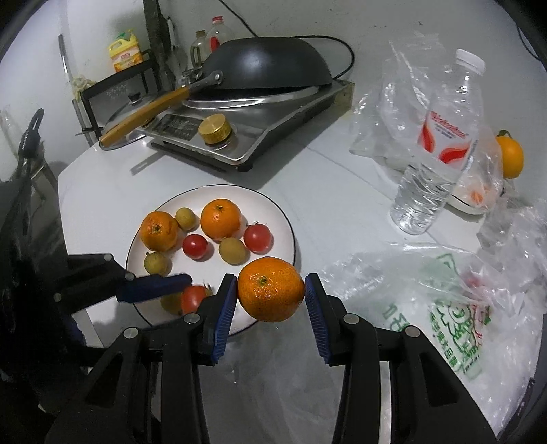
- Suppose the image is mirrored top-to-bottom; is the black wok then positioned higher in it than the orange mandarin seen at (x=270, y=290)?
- No.
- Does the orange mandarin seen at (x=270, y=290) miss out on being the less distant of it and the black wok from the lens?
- No.
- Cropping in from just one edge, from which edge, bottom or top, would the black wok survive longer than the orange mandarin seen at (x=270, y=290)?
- Bottom.
